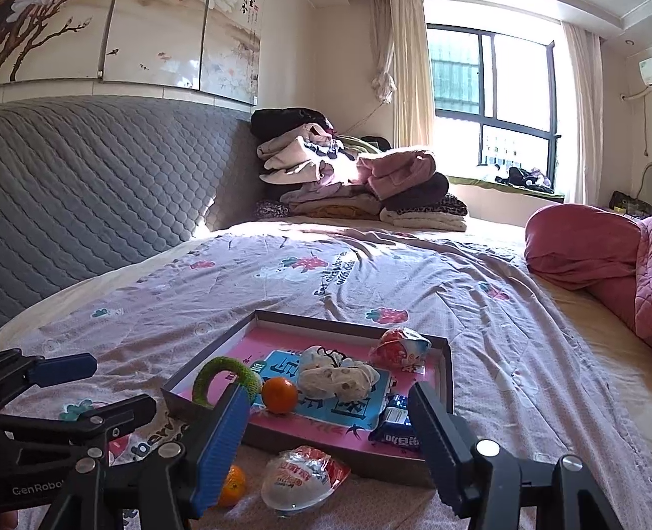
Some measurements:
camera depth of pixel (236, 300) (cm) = 56.8
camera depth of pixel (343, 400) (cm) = 30.2
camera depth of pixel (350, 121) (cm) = 268.2
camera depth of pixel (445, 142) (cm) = 304.9
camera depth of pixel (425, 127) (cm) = 238.8
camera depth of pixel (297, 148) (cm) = 137.4
